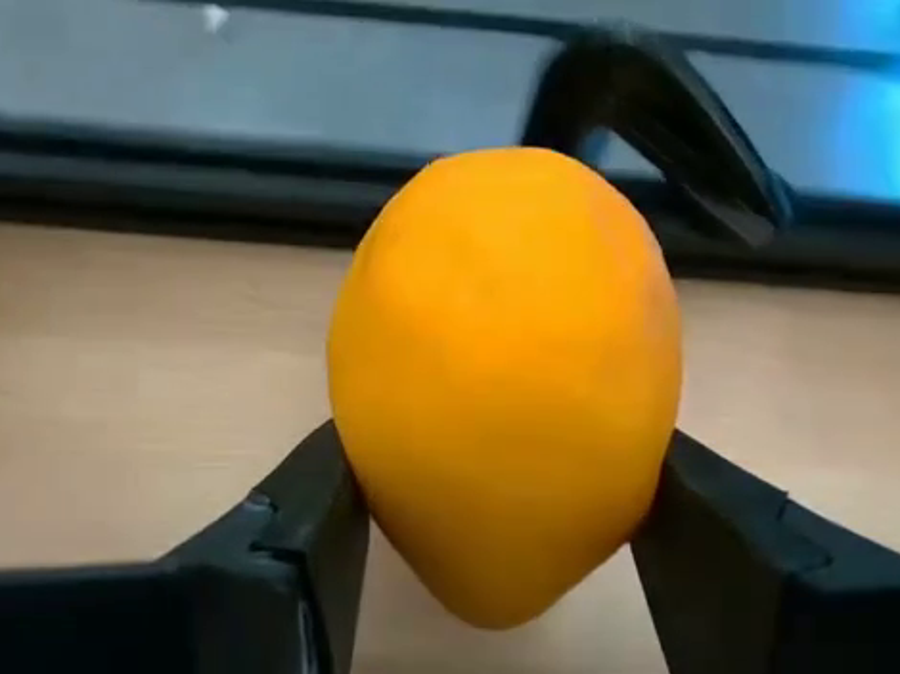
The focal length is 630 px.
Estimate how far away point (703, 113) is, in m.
0.159
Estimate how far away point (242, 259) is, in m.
0.170
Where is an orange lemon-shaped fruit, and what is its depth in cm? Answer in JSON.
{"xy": [500, 364], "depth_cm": 7.6}
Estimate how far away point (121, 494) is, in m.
0.139
